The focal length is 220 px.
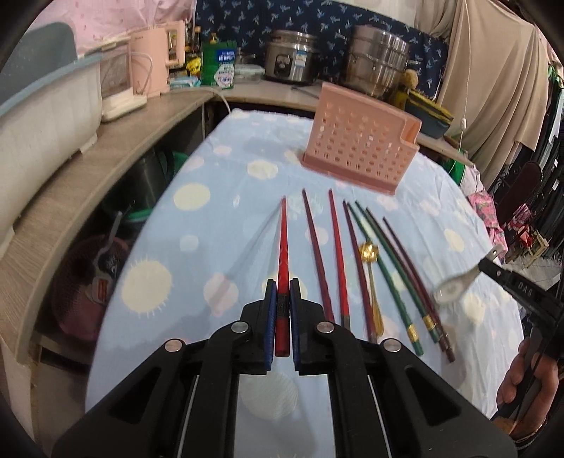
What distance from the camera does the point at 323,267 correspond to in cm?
23.2

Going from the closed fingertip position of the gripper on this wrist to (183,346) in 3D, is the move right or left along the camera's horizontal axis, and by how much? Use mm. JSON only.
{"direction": "left", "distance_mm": 33}

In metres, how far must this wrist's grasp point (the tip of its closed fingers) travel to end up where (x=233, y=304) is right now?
0.086

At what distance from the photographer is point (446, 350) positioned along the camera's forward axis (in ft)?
0.574

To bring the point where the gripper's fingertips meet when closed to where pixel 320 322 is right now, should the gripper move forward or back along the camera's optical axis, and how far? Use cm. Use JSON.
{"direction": "back", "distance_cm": 5.1}

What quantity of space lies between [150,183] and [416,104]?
992 millimetres

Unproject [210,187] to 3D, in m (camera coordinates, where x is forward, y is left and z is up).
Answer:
(0.292, 0.101, 0.059)

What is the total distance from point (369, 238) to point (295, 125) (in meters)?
0.351

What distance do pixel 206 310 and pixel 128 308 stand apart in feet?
0.277

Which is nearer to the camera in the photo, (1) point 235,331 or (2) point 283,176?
(1) point 235,331

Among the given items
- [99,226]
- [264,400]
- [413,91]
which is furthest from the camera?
[413,91]

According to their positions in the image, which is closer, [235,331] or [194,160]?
[235,331]

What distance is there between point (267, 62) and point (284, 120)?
512 mm

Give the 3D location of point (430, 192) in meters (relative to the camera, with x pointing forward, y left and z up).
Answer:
(0.411, -0.339, 0.084)

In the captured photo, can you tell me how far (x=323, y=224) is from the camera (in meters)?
0.280

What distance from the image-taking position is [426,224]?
12.57 inches

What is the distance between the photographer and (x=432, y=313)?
20.8 centimetres

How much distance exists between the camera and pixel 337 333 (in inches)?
2.72

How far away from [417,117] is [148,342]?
1026 millimetres

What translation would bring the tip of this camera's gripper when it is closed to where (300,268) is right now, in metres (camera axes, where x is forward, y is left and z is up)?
(0.100, -0.020, -0.009)

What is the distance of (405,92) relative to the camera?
0.778 metres

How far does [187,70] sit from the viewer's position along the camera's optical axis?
2.130 feet

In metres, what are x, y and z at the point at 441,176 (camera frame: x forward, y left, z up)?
(0.502, -0.468, 0.155)

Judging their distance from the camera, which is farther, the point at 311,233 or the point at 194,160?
the point at 194,160

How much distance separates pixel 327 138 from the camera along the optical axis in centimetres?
31.8

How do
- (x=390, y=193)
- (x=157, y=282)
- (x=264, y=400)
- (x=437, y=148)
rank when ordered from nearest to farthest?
1. (x=264, y=400)
2. (x=157, y=282)
3. (x=390, y=193)
4. (x=437, y=148)

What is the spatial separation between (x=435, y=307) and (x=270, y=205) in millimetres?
262
